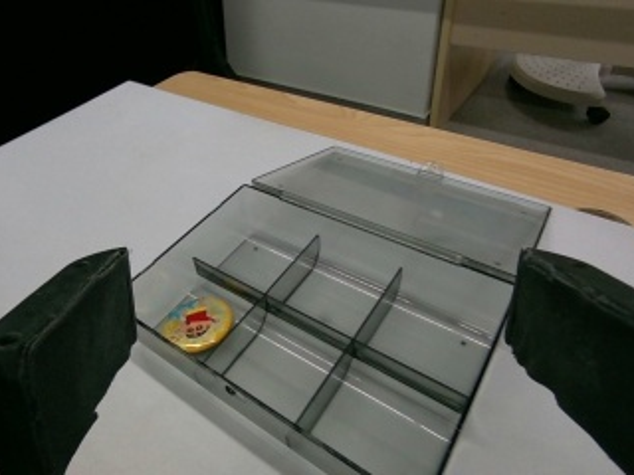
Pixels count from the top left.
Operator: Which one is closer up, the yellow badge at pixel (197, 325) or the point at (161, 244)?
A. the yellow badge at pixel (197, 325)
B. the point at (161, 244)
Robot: A
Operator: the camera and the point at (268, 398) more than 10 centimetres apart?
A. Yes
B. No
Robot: A
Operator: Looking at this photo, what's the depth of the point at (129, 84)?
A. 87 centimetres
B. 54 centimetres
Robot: B
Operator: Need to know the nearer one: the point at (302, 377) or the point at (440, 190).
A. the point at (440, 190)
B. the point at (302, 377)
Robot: B
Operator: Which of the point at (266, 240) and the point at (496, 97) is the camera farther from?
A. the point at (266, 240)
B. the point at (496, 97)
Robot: B
